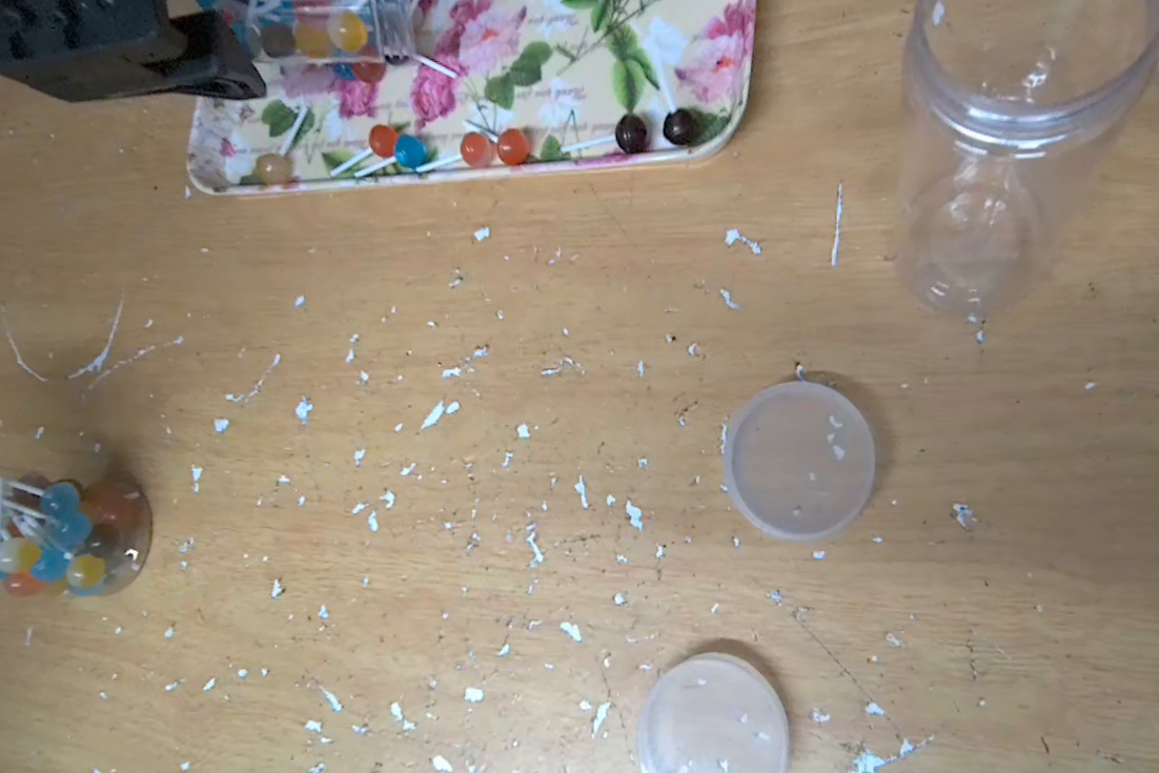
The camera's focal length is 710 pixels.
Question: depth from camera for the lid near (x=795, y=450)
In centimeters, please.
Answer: approx. 26.4 cm

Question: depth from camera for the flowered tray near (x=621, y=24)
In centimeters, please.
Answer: approx. 31.8 cm

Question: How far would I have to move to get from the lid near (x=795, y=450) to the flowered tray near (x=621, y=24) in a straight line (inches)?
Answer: approx. 7.8 in

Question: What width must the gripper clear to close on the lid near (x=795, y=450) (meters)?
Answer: approx. 0.055 m

